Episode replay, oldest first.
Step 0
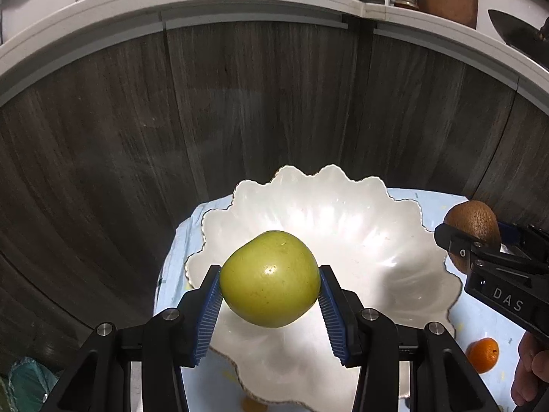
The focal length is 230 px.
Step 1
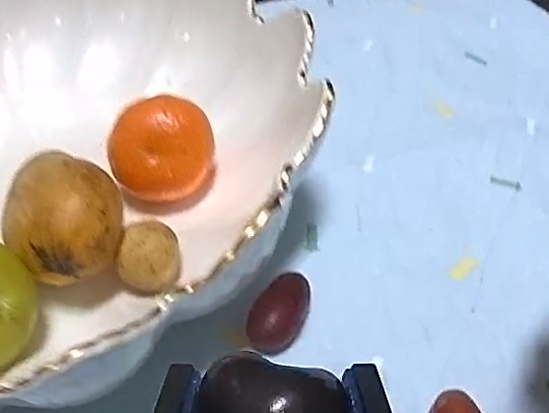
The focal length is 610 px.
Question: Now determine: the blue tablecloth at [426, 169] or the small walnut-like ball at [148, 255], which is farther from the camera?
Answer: the blue tablecloth

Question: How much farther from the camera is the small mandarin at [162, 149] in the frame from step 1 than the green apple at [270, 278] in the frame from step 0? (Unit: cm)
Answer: 14.6 centimetres

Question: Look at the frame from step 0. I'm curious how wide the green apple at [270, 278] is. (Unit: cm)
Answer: 4.4 centimetres

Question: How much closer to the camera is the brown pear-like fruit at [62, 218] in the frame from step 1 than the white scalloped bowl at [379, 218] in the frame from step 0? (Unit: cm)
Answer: 9.5 centimetres

